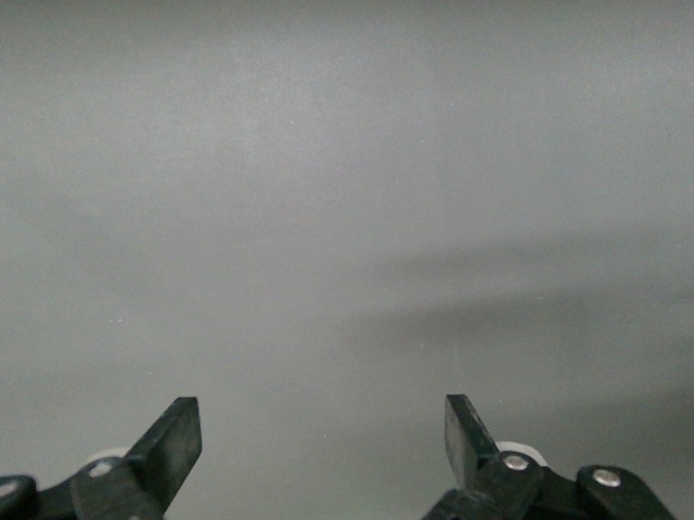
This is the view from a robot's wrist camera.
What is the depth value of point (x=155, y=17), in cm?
45.9 centimeters
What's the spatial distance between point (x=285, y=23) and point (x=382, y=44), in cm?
10.8 centimeters
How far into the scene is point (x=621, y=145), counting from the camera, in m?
0.474 meters
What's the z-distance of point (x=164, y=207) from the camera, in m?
0.504 meters
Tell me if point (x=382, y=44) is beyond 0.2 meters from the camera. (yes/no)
yes
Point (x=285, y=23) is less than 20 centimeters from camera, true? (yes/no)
no
